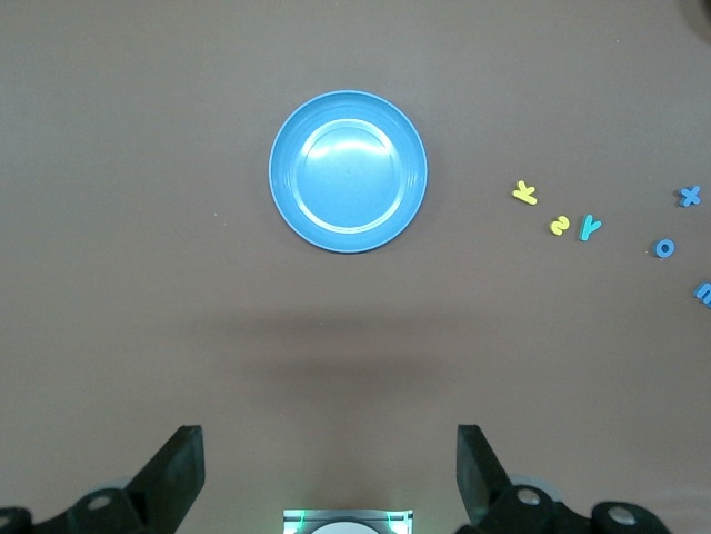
Estimate the camera's range to point (317, 111).
Around 21.0 inches.
Estimate depth: point (17, 175).
Around 21.7 inches.
Say the depth of the blue plate seen at (347, 169).
Around 21.7 inches.
